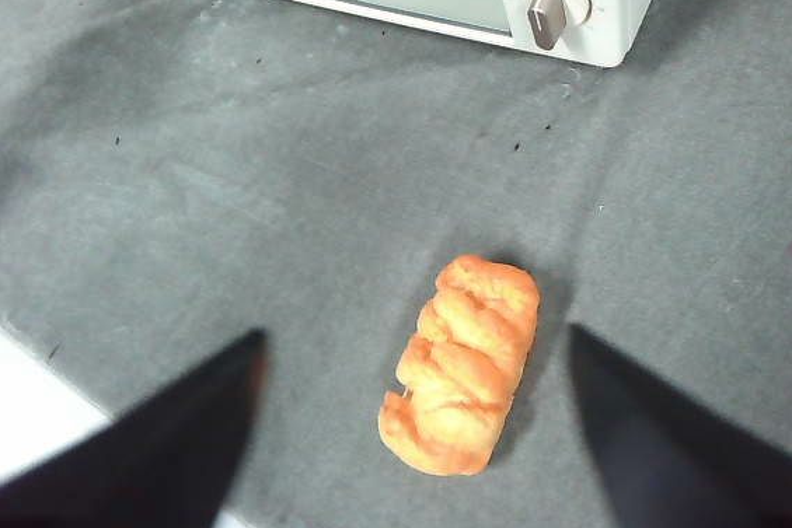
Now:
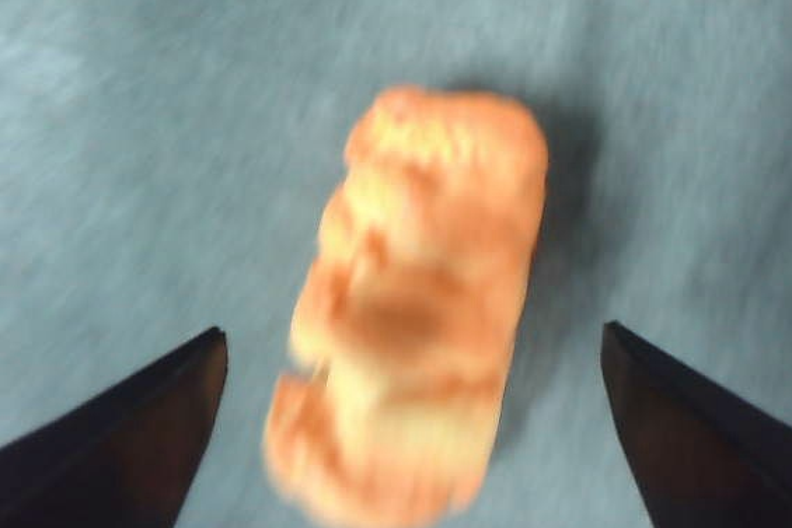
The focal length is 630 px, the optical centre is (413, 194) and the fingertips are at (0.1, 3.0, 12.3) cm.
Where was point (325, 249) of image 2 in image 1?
[420, 329]
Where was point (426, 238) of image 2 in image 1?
[473, 330]
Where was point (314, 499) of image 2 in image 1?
[399, 451]
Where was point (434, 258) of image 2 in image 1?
[476, 340]
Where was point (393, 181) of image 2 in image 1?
[459, 300]
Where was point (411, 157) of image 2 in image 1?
[470, 289]
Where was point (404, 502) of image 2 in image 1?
[446, 457]
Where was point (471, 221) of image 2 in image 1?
[497, 325]
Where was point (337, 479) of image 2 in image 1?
[413, 442]
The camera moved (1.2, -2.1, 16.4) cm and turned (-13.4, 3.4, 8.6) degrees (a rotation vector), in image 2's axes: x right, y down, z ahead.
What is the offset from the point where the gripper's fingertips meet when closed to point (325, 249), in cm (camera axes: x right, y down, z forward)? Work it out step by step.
Same point in image 1: (420, 329)
Lens distortion: small
With the camera's turn undone = (420, 329) rotated by (13.4, -3.4, -8.6) degrees = (392, 180)
Disparity in y = 180 - 249 = -69 px
Pixels from centre = 180 - 194 = -14 px
Depth = (focal length * move down - pixels from centre * move ahead) / disparity = (630 * (-2.1) - (-14) * 16.4) / (-69) = (-1323 - (-229.6)) / (-69) = -1093.4 / (-69) = 15.8 cm
Right of the camera = (x - centre x) * depth / focal length = (325 - 413) * 15.8 / 630 = -2.2 cm
Down from the camera = (y - centre y) * depth / focal length = (249 - 194) * 15.8 / 630 = 1.4 cm
From the fingertips = (right, down, depth) - fingertips = (-2.2, 1.4, 15.8) - (0.1, 3.0, 12.3) = (-2.3, -1.6, 3.5) cm
Between the fingers? no
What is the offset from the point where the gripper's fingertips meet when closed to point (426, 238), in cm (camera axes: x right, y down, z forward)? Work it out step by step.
Same point in image 1: (473, 330)
Lens distortion: small
With the camera's turn undone = (473, 330) rotated by (13.4, -3.4, -8.6) degrees = (443, 173)
Disparity in y = 173 - 238 = -65 px
Pixels from centre = 173 - 194 = -21 px
Depth = (focal length * move down - pixels from centre * move ahead) / disparity = (630 * (-2.1) - (-21) * 16.4) / (-65) = (-1323 - (-344.4)) / (-65) = -978.6 / (-65) = 15.1 cm
Right of the camera = (x - centre x) * depth / focal length = (426 - 413) * 15.1 / 630 = 0.3 cm
Down from the camera = (y - centre y) * depth / focal length = (238 - 194) * 15.1 / 630 = 1.1 cm
From the fingertips = (right, down, depth) - fingertips = (0.3, 1.1, 15.1) - (0.1, 3.0, 12.3) = (0.2, -1.9, 2.8) cm
Between the fingers? no
